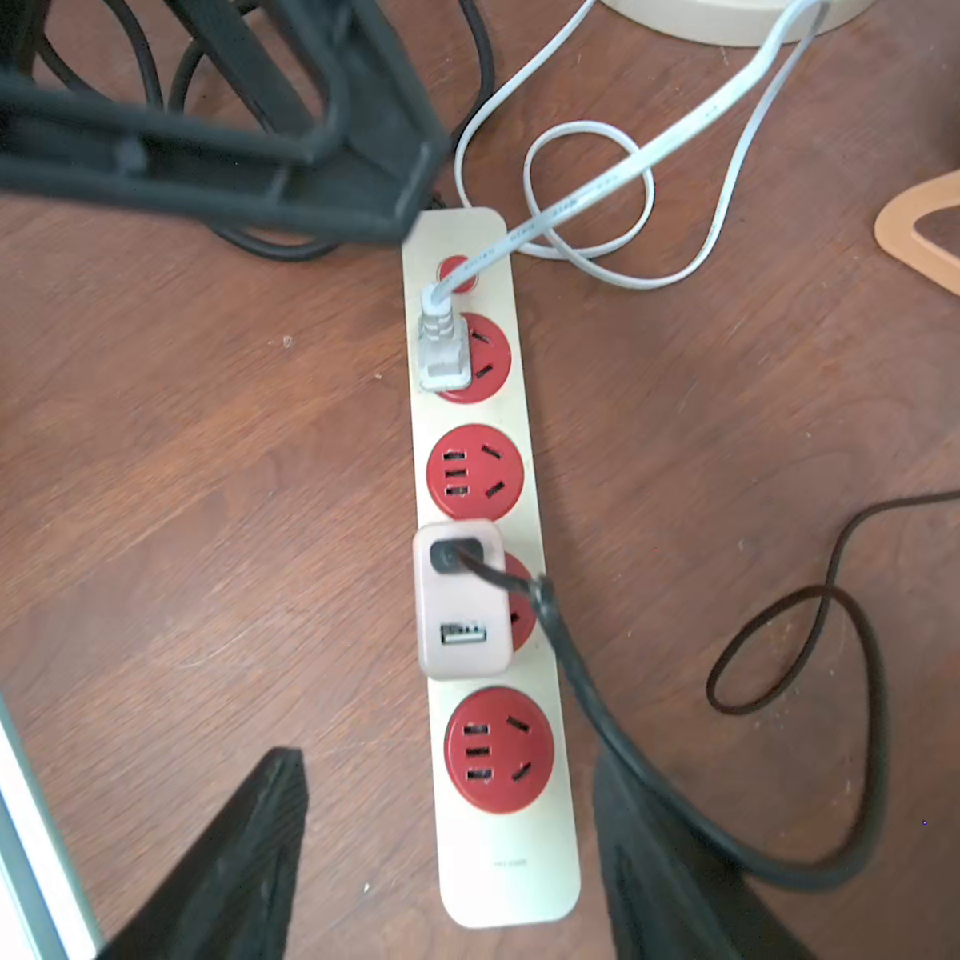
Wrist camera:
Input: Teleop here, how wide is the pink adapter at (460, 612) so I can set the jaws? Use centimeters.
Output: Around 2.6 cm, I'd say.
Input: Camera distance of the cream power strip at (510, 881)? Use centimeters.
Output: Close to 17.2 cm.
Input: How far away from the viewer does the pink adapter at (460, 612) sit? Use centimeters.
Output: I'd say 14.6 cm.
